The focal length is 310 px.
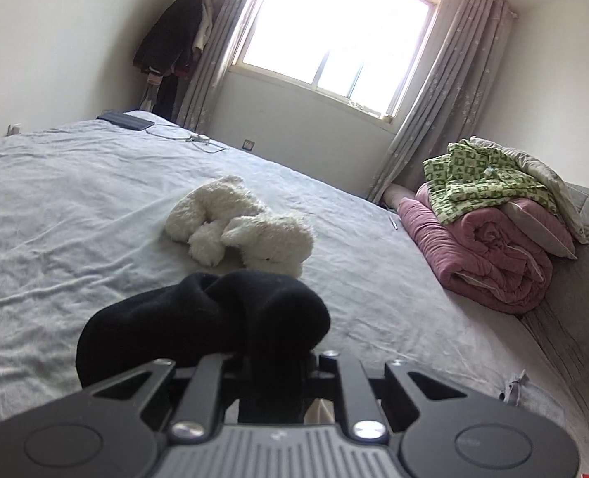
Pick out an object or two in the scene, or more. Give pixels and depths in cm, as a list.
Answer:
- tablet [125,121]: 121.9 cm
- white plush dog [241,224]: 51.6 cm
- rolled pink quilt [485,257]: 89.8 cm
- green patterned cloth [485,178]: 99.3 cm

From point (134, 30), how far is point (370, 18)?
1893 millimetres

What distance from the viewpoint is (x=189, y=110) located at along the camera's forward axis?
2257mm

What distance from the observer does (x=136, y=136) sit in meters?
1.113

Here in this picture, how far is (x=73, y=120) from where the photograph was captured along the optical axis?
5.148 feet

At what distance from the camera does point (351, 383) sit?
7.9cm

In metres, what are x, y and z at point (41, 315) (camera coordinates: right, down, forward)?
(-0.300, 0.084, 0.266)

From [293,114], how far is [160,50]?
1176 millimetres

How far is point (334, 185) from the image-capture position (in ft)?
8.246

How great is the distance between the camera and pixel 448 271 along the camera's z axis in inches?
35.20

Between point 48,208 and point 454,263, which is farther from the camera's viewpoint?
point 454,263

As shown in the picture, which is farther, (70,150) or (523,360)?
(70,150)

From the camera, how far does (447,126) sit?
7.179 feet

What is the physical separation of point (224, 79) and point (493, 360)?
256.0 centimetres

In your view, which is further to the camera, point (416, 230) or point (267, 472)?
point (416, 230)

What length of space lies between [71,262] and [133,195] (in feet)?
0.994

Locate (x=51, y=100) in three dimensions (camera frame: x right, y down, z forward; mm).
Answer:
(-1429, -884, 1290)

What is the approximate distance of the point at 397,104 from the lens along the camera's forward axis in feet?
7.480
